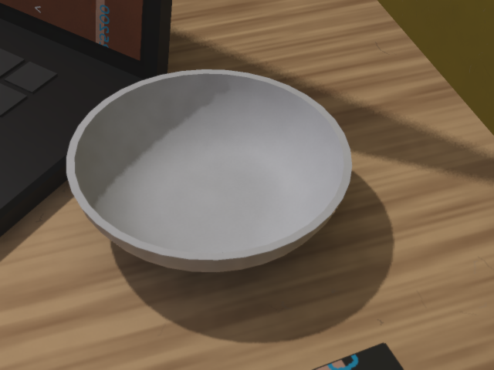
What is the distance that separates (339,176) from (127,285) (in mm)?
87

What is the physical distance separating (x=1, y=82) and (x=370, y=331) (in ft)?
0.631

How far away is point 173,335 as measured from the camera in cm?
29.6

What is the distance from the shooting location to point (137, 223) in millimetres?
327

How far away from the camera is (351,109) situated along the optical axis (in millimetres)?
388

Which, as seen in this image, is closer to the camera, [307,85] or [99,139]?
[99,139]

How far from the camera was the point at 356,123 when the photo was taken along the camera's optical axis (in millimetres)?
381

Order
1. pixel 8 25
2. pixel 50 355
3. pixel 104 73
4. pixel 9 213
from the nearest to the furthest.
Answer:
pixel 50 355, pixel 9 213, pixel 104 73, pixel 8 25

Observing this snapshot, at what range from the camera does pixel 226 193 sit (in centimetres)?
34.2

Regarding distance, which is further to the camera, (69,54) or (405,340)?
(69,54)

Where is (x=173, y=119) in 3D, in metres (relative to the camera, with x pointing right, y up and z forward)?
(-0.030, 0.027, 0.359)

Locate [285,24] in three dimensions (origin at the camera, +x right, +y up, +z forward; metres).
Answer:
(0.019, 0.081, 0.437)

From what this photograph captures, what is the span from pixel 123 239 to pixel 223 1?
20.0 centimetres

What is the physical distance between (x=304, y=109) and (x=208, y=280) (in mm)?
81

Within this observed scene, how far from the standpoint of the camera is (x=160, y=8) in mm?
357

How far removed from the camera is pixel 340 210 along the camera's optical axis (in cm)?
34.2

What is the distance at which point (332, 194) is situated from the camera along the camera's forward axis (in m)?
0.319
